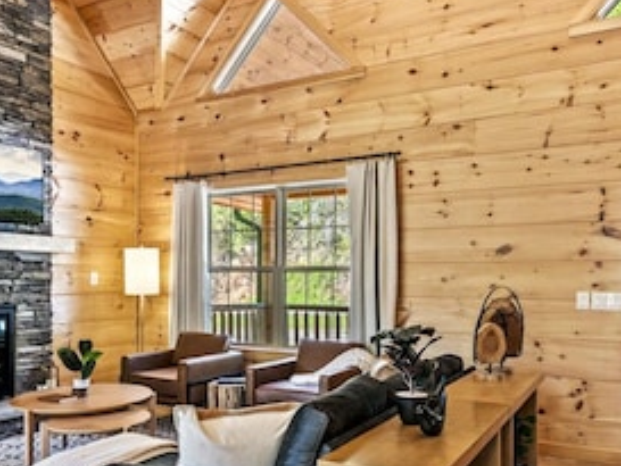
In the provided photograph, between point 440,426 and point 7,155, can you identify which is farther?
point 7,155

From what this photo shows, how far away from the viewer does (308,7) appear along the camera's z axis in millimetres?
5600

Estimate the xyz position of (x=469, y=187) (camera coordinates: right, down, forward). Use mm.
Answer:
(1238, -333, 4650)

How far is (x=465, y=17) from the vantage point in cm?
477

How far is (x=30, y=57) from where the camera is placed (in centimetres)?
564

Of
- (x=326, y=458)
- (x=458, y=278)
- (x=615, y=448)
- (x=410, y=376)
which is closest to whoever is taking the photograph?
(x=326, y=458)

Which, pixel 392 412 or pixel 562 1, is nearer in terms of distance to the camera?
pixel 392 412

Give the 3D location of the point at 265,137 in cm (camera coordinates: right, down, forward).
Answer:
(-43, -88, 575)

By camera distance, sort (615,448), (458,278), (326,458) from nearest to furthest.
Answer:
(326,458) < (615,448) < (458,278)

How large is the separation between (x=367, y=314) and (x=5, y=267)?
3.23 metres

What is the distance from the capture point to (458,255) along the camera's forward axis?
4679 millimetres

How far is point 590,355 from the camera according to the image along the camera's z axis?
411cm

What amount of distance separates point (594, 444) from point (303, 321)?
267 centimetres

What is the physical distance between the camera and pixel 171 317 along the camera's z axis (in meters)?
6.16

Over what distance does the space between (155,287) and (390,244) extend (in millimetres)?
2611

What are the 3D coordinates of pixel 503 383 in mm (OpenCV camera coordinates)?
(985, 776, 2974)

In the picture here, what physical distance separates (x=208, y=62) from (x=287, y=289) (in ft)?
8.08

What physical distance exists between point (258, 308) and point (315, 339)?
79cm

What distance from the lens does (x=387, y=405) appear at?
7.79 ft

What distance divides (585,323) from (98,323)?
4.59 m

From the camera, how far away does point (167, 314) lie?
20.8 feet

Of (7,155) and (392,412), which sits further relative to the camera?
(7,155)

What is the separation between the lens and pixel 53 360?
5577 millimetres
